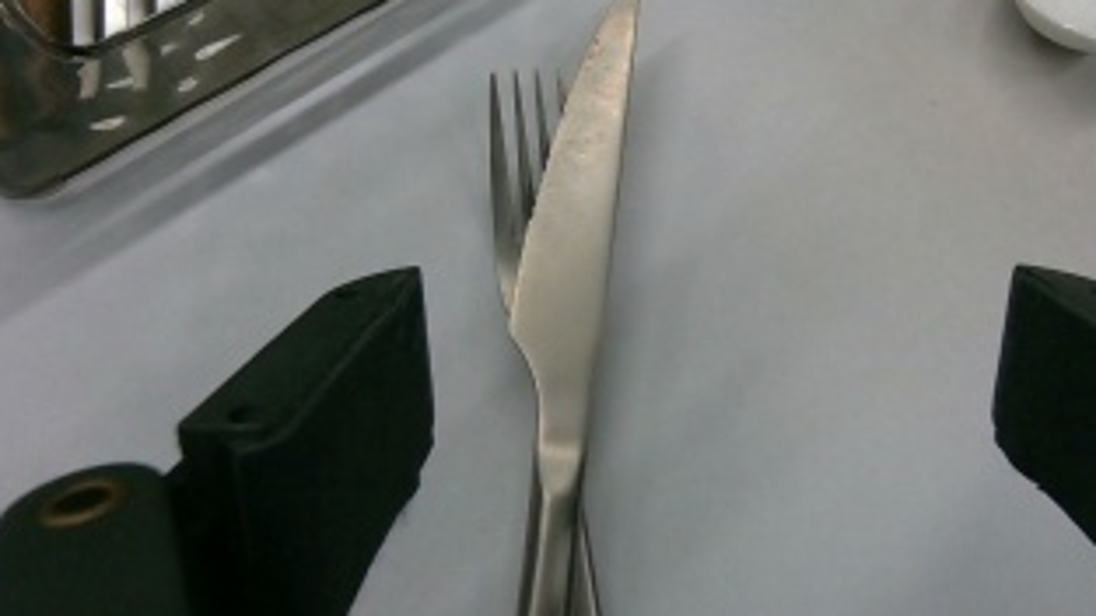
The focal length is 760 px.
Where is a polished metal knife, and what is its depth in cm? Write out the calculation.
Location: (569, 232)
Opposite edges: (511, 320), (601, 330)
Apparent size = √((601 − 511)² + (330 − 320)²) = 91 px
True size ≈ 2.0 cm
Depth = focal length × true size ÷ apparent size = 760 × 2.0 ÷ 91 = 16.7 cm
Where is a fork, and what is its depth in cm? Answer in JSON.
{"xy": [512, 187], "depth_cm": 19.6}
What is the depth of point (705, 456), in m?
0.175
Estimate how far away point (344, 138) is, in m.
0.201
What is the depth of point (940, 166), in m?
0.210
